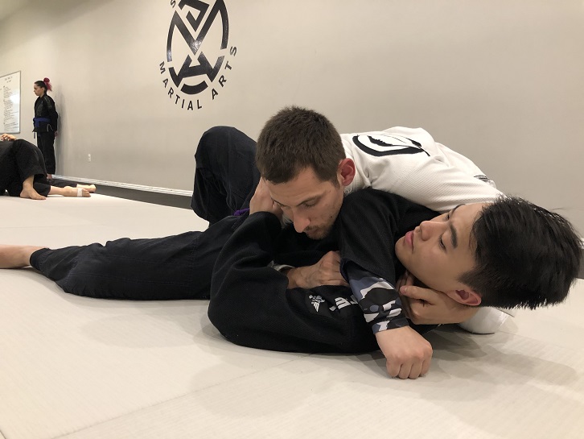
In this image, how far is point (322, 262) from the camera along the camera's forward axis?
3.53 feet

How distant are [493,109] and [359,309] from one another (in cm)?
212

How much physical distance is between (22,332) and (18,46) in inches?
361

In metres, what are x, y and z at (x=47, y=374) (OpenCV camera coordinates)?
(-0.45, 0.29, 0.83)

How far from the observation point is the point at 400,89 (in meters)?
3.04

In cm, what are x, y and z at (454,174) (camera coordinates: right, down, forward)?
(37, -10, 103)

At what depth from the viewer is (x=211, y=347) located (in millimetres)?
987

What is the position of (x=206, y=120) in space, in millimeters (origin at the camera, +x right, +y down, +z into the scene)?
(-896, -1034, 4695)

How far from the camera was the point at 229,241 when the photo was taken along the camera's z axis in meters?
1.08

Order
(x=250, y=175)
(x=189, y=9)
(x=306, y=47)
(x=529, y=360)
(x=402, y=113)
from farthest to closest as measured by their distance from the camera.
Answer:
(x=189, y=9) > (x=306, y=47) > (x=402, y=113) > (x=250, y=175) > (x=529, y=360)

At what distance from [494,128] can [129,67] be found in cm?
479

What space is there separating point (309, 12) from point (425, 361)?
336cm

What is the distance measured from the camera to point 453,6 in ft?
8.96

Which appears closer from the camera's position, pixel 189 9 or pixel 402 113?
pixel 402 113

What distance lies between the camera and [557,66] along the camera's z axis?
238 cm

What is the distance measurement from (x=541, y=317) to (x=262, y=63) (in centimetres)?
337

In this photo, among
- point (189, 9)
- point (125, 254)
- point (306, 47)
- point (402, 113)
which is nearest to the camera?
point (125, 254)

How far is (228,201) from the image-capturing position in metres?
1.61

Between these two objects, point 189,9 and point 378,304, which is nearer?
point 378,304

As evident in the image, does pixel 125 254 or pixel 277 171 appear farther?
pixel 125 254

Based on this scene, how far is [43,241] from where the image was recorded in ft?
6.47

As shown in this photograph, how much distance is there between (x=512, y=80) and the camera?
2.54m

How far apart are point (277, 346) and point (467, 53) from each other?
2.40m
